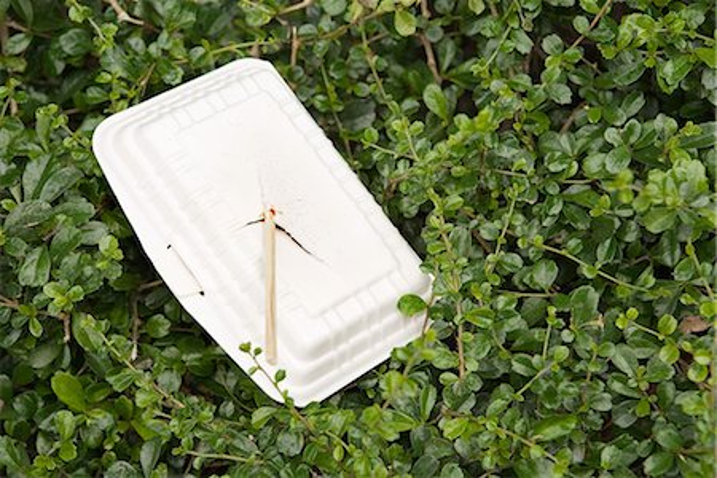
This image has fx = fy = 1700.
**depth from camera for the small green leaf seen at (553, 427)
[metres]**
0.869 metres

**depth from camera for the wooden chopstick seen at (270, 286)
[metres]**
0.886 metres

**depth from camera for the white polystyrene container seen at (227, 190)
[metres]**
0.908 metres

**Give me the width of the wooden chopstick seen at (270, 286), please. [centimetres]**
0.5 centimetres

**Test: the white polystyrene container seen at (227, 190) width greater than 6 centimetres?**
yes

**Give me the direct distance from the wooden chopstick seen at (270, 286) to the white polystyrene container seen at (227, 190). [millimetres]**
60 millimetres

